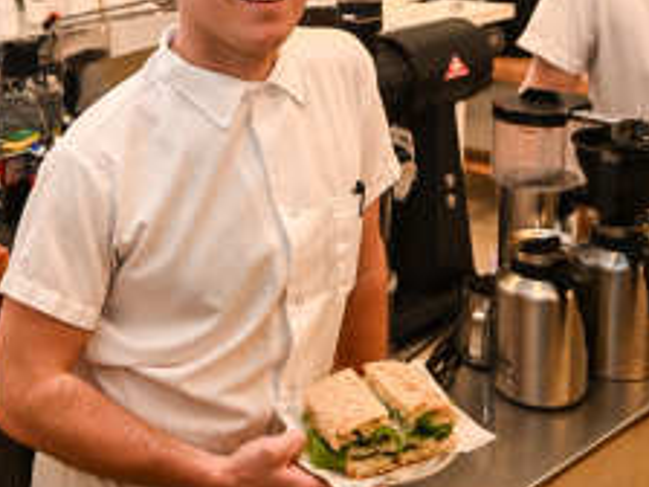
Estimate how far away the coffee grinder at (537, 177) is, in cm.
174.4
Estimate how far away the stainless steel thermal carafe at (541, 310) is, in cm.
148.3
